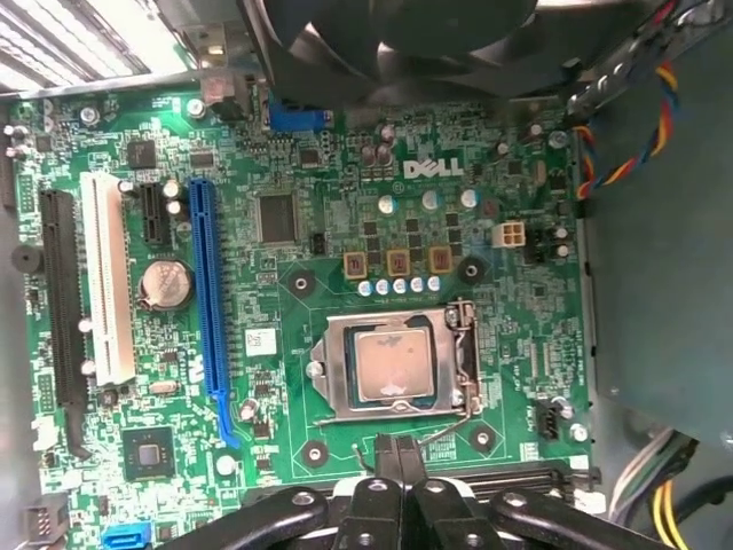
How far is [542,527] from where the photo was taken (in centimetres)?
9.1

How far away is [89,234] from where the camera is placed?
0.177 meters

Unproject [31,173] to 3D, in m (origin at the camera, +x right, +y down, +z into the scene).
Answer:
(-0.141, -0.045, 0.189)

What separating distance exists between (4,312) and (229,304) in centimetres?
9.5

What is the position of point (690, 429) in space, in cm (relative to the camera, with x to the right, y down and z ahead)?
(10.9, 5.0, 15.1)

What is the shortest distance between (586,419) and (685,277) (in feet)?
0.270

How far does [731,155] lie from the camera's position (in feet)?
0.421

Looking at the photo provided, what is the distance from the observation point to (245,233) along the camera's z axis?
194 mm

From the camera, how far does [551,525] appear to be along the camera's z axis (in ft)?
0.298

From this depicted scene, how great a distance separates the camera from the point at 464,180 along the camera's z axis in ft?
0.644

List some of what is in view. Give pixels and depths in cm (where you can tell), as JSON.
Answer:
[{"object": "fan", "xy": [389, 47]}, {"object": "green motherboard", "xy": [322, 229], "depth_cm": 19.5}, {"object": "cpu", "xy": [392, 362], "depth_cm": 19.2}]

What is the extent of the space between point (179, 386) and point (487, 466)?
140 mm

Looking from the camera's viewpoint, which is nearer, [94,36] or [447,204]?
[94,36]

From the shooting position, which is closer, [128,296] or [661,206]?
[661,206]

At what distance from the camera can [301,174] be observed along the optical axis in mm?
194

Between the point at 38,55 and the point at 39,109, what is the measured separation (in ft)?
0.138

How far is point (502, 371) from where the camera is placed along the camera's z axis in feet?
0.656

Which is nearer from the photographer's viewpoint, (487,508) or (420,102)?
(487,508)
